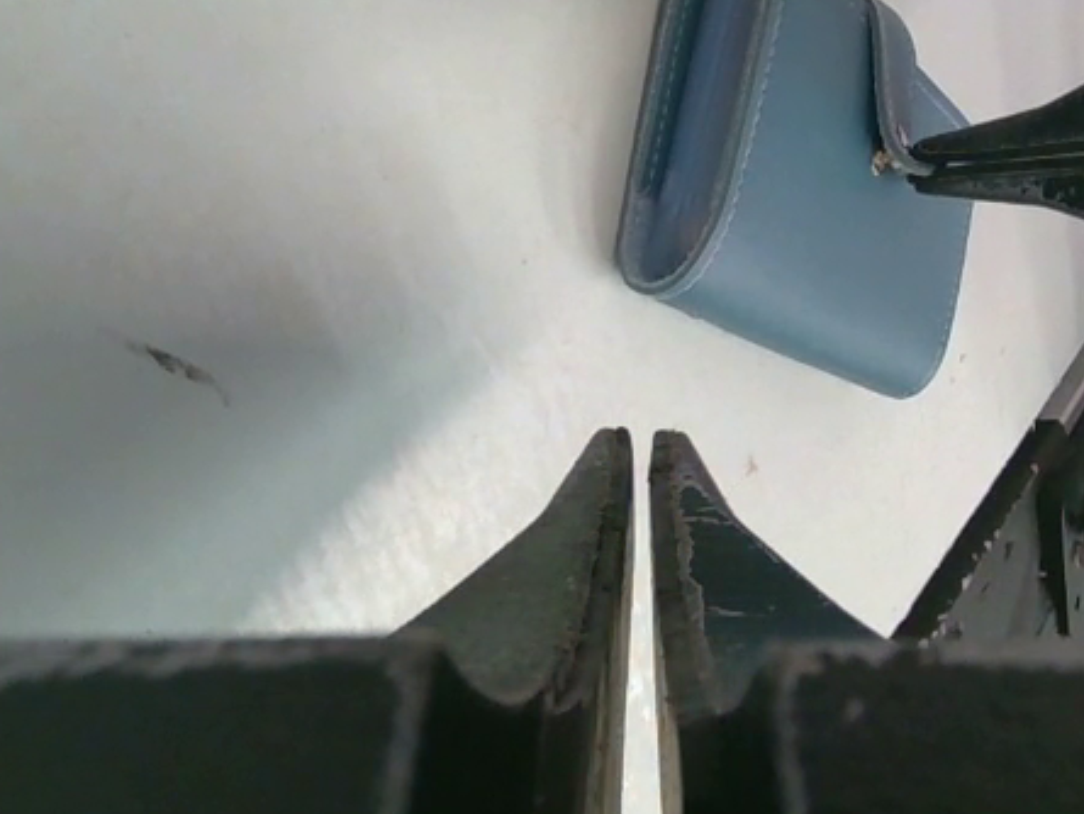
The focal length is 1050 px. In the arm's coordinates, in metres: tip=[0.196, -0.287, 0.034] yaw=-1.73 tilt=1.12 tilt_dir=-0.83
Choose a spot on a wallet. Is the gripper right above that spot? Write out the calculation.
Wallet: at (785, 237)
Spot straight below the gripper: (490, 428)
Gap right in the picture ≈ 0.055 m
Gap up in the picture ≈ 0.030 m
Picture right, in the arm's axes = (cos(yaw), sin(yaw)) = (cos(-1.73), sin(-1.73)) = (-0.159, -0.987)
Picture up, in the arm's axes = (-sin(yaw), cos(yaw)) = (0.987, -0.159)
Move = gap right × picture right + gap up × picture up = 0.055 × (-0.159, -0.987) + 0.030 × (0.987, -0.159) = (0.021, -0.059) m
Target = tip + move = (0.196, -0.287) + (0.021, -0.059) = (0.217, -0.346) m
Distance to move = √(0.021² + (-0.059)²) = 0.063 m
Lined up (within 0.02 m)? 0.063 ≥ 0.02, so no
